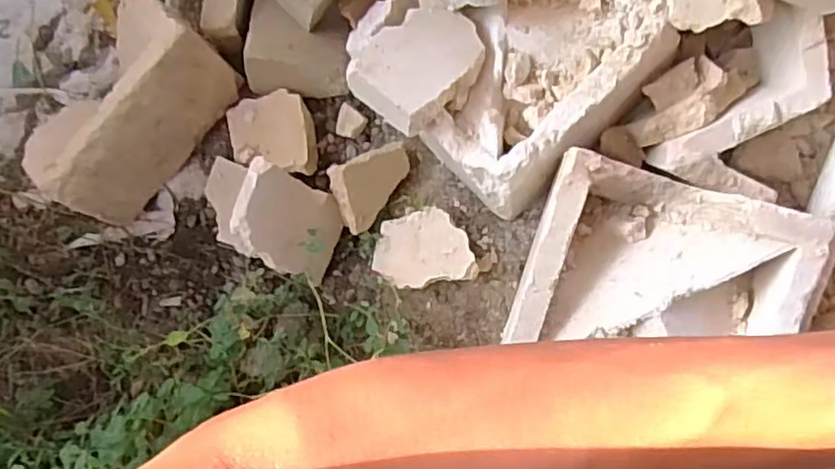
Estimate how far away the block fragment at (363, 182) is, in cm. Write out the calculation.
Opposite edges: (332, 194), (410, 162)
Physical span ≈ 7.9 cm
Span in the image = sqrt((410 - 332)^2 + (194 - 162)^2) = 84 px
Focal length ≈ 660 px
Distance from the camera = focal length * physical span / span in the image = 660 * 7.9 / 84 = 62.1 cm
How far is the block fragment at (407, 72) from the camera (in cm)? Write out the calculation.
Opposite edges: (369, 108), (470, 19)
Physical span ≈ 10.6 cm
Span in the image = sqrt((470 - 369)^2 + (108 - 19)^2) = 135 px
Distance from the camera = focal length * physical span / span in the image = 660 * 10.6 / 135 = 51.8 cm
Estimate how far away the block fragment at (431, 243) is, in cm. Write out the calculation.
Opposite edges: (371, 268), (479, 268)
Physical span ≈ 9.8 cm
Span in the image = 479 - 371 = 108 px
Distance from the camera = focal length * physical span / span in the image = 660 * 9.8 / 108 = 59.9 cm
